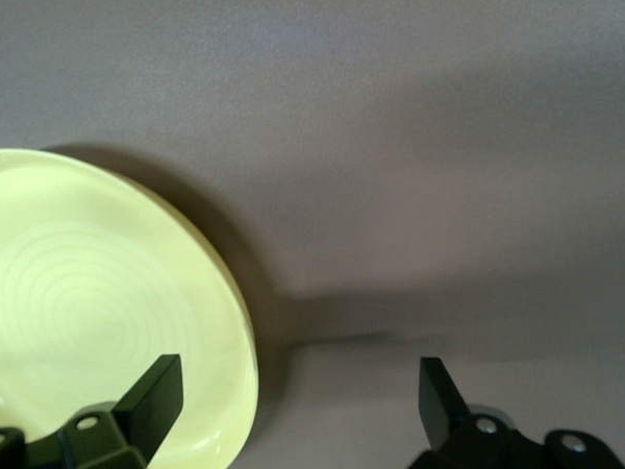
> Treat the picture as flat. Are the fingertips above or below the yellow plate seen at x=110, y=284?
Below.
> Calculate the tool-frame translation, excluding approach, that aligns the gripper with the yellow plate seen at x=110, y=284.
Left: 4 in / up: 1 in.
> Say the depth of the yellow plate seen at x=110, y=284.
~7 in.
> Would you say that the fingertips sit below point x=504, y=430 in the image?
No.
